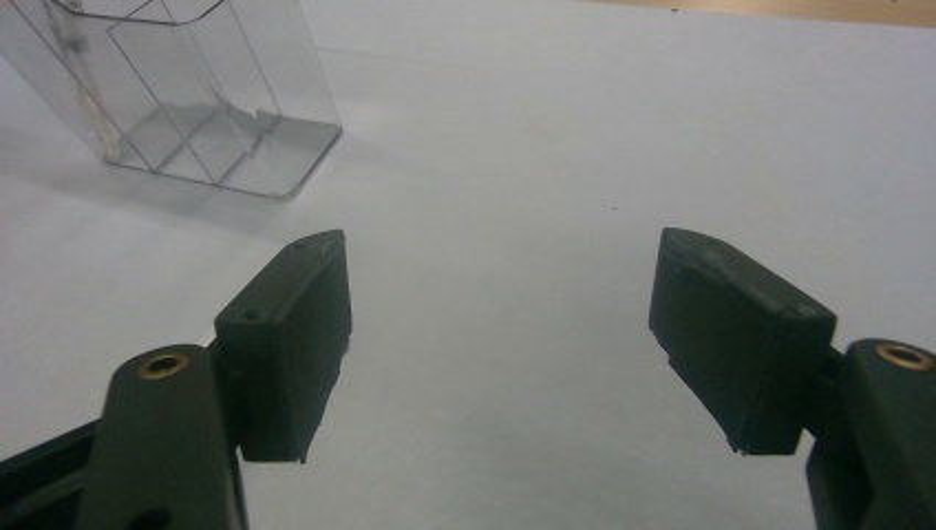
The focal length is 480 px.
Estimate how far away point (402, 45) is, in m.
0.31
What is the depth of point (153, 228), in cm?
22.7
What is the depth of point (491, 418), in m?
0.16
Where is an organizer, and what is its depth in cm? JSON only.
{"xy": [184, 82], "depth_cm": 18.2}
